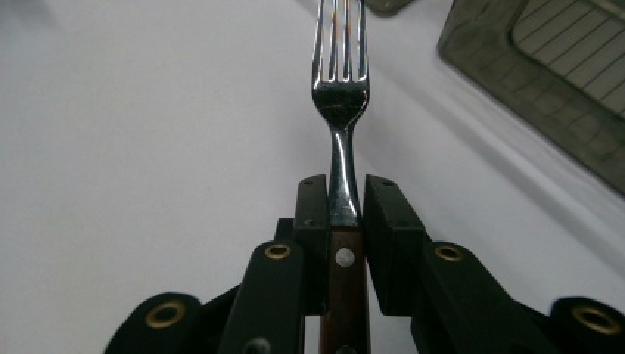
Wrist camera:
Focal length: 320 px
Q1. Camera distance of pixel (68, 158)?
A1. Its depth is about 0.177 metres.

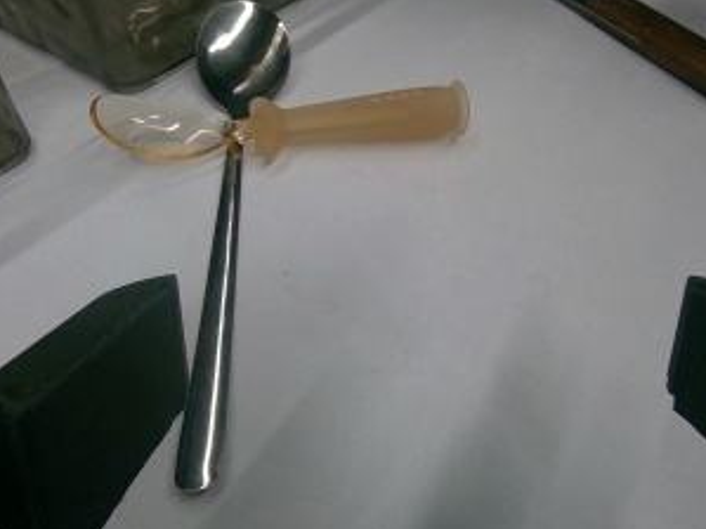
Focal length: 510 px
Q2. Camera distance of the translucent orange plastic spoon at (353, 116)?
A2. Its depth is about 0.188 metres.

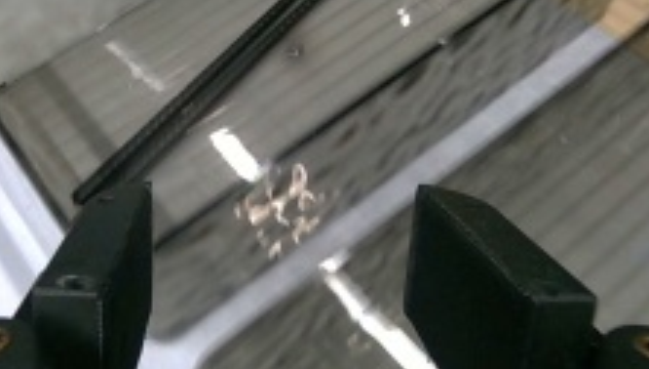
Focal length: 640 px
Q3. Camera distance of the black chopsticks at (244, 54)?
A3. Its depth is about 0.294 metres.

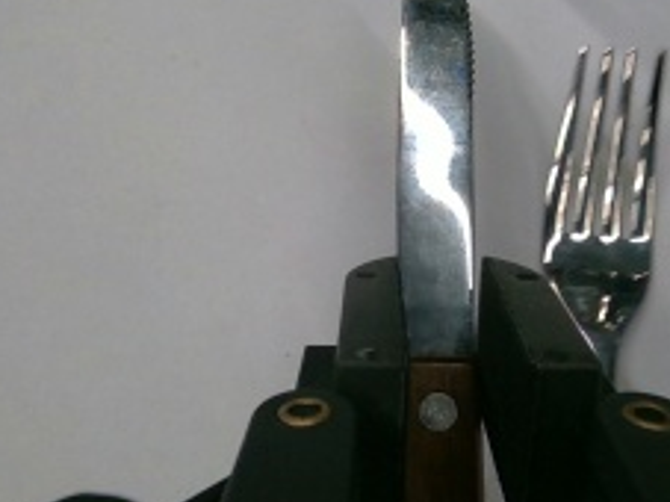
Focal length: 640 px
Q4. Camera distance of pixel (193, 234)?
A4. Its depth is about 0.157 metres.

